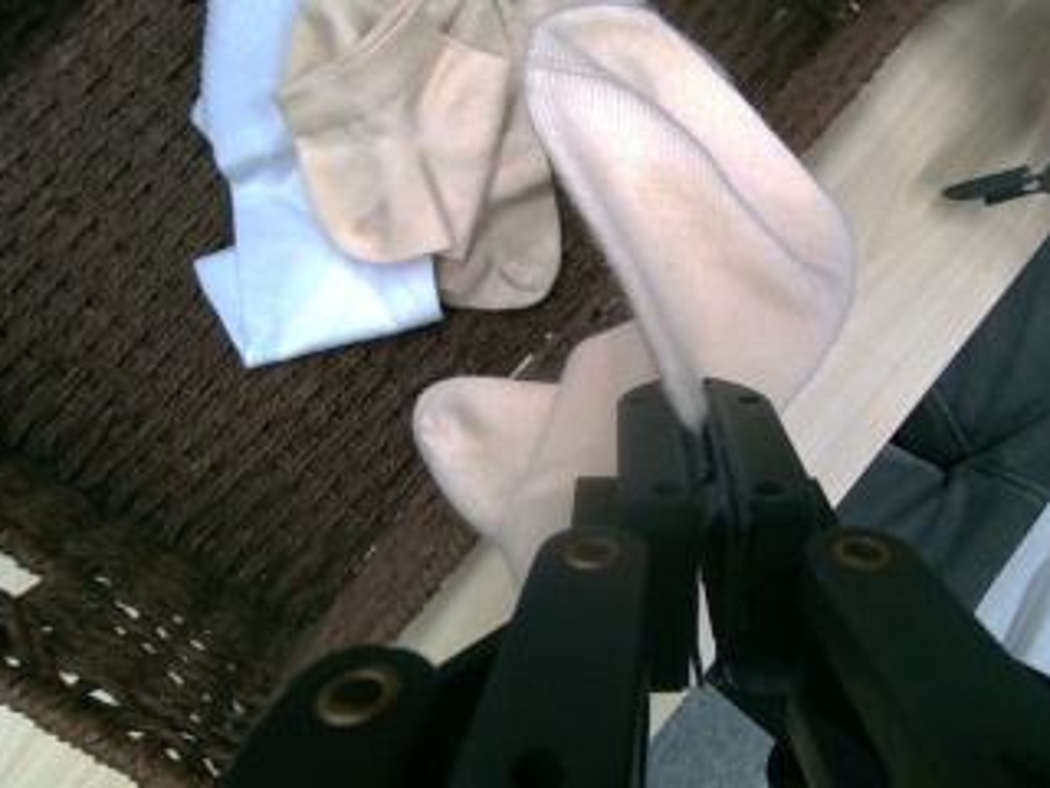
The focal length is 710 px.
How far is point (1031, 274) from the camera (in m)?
0.48
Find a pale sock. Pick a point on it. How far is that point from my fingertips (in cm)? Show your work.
Where the fingertips would meet: pixel (685, 435), depth ≈ 11.2 cm
Pale sock: pixel (303, 303), depth ≈ 29.0 cm
Ahead = object depth − fingertip depth = 29.0 − 11.2 = 17.8 cm
Right of the fingertips ≈ -13.9 cm
Down from the fingertips ≈ -4.3 cm
Straight-line distance = √(ahead² + right² + down²) = √(17.8² + (-13.9)² + (-4.3)²) = 23.0 cm
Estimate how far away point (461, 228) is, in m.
0.29
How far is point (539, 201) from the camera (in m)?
0.31
